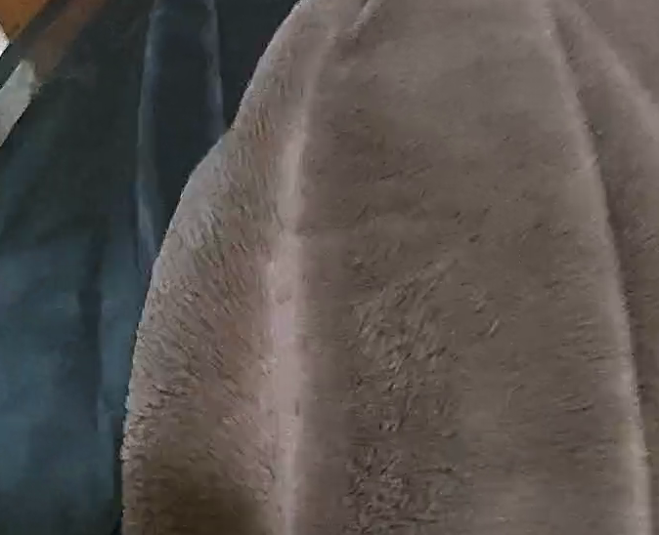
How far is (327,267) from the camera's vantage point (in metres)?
0.137

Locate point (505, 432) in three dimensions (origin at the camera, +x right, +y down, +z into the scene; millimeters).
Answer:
(31, 30, 102)

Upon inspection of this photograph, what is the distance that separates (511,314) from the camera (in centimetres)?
11.6

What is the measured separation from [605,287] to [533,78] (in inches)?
2.75

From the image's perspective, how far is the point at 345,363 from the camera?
121 mm

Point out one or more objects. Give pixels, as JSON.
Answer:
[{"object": "dark bedcover", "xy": [31, 260]}]

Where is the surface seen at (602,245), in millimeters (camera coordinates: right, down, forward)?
(58, -5, 118)

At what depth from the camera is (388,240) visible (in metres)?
0.136

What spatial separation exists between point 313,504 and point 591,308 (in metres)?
0.066

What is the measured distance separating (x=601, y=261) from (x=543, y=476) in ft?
0.159

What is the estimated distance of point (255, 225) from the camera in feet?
0.462

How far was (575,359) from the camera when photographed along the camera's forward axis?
0.346ft

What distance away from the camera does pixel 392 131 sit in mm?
156

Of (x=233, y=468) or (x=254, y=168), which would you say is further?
(x=254, y=168)

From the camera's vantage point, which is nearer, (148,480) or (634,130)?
(148,480)

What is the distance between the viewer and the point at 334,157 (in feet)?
0.511
